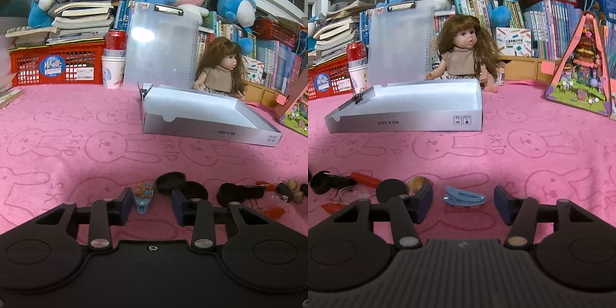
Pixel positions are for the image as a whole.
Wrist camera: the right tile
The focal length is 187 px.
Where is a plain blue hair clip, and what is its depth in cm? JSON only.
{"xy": [465, 199], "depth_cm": 16.2}
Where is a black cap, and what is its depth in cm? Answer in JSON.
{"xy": [322, 184], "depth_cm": 17.4}
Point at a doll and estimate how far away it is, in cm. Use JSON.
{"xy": [466, 51], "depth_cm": 47.4}
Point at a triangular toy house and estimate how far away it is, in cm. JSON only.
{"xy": [583, 72], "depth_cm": 35.6}
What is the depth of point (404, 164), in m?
0.222
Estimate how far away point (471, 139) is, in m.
0.271
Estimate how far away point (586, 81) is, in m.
0.359
